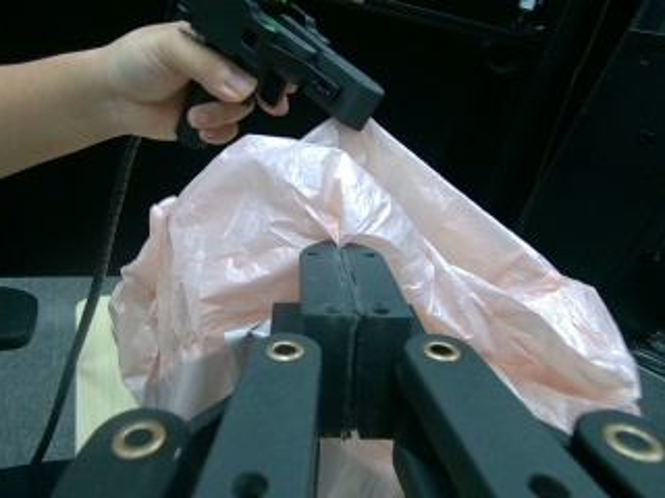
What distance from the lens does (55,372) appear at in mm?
1172

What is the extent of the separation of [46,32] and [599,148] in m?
1.658

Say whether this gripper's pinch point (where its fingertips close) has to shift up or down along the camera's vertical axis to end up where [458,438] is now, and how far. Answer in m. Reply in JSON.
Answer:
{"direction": "down", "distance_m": 0.017}

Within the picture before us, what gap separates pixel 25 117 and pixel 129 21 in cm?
93.5

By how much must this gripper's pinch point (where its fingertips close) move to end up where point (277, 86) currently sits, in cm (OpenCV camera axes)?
(-3.4, -10.5, 15.8)

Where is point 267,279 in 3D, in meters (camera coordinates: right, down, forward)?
(-0.019, 0.009, 0.128)

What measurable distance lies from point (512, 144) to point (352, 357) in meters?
1.709

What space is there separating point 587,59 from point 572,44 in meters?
0.071

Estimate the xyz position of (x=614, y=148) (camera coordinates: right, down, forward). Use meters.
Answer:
(0.916, -0.330, 1.540)

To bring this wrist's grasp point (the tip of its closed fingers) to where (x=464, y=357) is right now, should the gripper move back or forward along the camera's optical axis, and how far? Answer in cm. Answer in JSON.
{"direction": "back", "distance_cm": 3.9}

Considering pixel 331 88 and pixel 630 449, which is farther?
pixel 331 88

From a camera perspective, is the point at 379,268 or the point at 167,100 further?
the point at 167,100

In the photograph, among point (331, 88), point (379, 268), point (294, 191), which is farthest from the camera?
point (331, 88)

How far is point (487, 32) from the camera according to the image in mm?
1500

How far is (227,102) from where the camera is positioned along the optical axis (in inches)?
10.11

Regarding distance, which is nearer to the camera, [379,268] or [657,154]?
[379,268]

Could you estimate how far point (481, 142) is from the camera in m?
1.709

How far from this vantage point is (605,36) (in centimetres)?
146.7

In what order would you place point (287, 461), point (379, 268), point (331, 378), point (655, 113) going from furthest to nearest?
point (655, 113) → point (379, 268) → point (331, 378) → point (287, 461)

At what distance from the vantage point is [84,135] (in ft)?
1.013

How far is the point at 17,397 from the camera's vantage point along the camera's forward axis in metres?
1.085

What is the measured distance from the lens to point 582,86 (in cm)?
154.0

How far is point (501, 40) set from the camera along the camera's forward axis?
1514 mm

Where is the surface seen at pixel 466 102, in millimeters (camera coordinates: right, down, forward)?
(478, -527, 1660)

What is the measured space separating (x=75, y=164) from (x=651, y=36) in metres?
1.693

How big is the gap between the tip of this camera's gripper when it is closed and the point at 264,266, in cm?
2.6

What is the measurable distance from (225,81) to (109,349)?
16.01 inches
